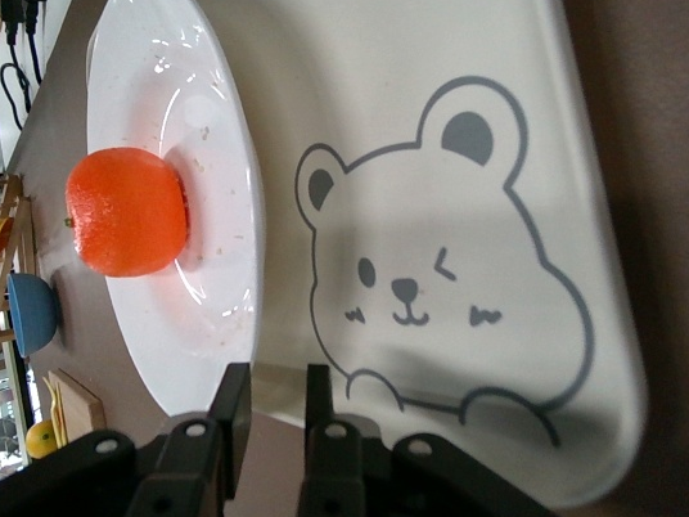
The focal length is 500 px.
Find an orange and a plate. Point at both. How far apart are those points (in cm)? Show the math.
Orange: at (124, 193), depth ≈ 26.1 cm
Plate: at (163, 99), depth ≈ 28.3 cm
Gap across the image ≈ 5.6 cm
Depth gap = 28.3 - 26.1 = 2.2 cm
Total distance = √(gap across the image² + depth gap²) = √(5.6² + 2.2²) = 6.0 cm
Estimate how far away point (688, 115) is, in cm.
10.1
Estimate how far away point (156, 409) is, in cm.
42.0
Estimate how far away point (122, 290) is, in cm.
34.7
